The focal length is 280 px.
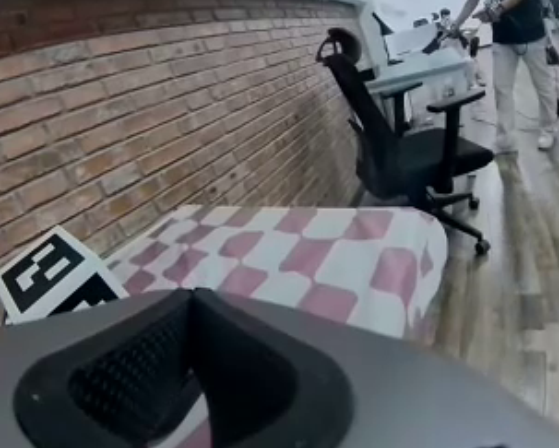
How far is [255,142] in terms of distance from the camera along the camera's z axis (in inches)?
41.13

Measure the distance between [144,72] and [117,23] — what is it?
0.167 metres

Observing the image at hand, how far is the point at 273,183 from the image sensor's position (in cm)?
115.6

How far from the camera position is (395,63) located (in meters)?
2.345

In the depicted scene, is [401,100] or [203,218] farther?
[401,100]

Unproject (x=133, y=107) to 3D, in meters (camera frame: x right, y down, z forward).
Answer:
(-0.377, -0.299, 0.617)

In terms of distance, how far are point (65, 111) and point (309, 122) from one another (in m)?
1.171

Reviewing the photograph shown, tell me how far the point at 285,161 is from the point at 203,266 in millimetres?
832

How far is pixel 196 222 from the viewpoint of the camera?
646 millimetres

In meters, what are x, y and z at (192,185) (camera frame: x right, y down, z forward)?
(-0.258, -0.112, 0.807)

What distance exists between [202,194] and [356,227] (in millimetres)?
533

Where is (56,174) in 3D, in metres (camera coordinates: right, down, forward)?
(-0.483, -0.088, 0.478)

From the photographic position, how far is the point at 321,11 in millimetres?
1658

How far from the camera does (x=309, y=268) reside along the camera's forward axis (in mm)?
411

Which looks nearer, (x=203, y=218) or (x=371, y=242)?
(x=371, y=242)

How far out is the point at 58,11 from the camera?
15.66 inches

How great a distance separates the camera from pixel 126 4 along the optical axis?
544 mm

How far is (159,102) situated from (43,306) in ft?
2.329

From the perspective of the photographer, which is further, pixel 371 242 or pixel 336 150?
pixel 336 150

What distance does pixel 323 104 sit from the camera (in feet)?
5.122

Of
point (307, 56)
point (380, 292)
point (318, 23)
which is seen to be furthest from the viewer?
point (318, 23)

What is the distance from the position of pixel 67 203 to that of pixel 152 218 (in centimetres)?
23.2

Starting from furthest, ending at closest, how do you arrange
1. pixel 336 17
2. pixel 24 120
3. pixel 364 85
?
pixel 336 17, pixel 364 85, pixel 24 120
